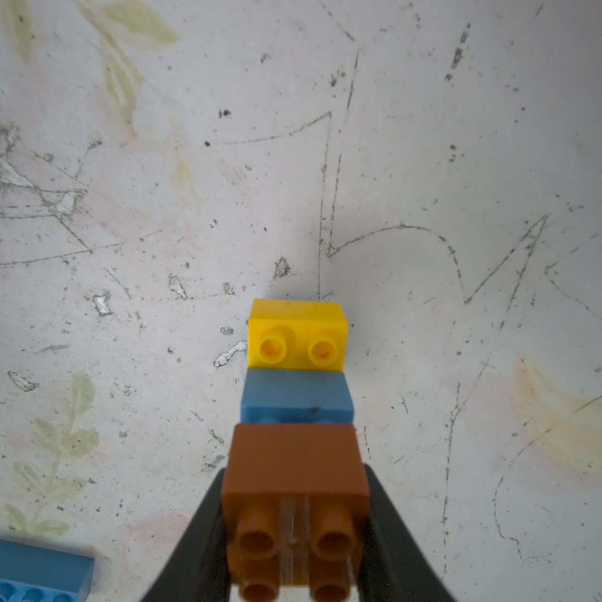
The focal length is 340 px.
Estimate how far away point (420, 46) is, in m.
0.135
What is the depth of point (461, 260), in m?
0.160
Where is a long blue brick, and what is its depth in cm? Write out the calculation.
Location: (285, 396)
Edges: (242, 395), (350, 396)
Size in pixels = sqrt((350 - 242)**2 + (396 - 395)**2) = 108 px
Physical size ~ 3.2 cm
Depth = focal length * physical size / size in pixels = 340 * 3.2 / 108 = 10.1 cm
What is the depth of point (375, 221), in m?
0.154
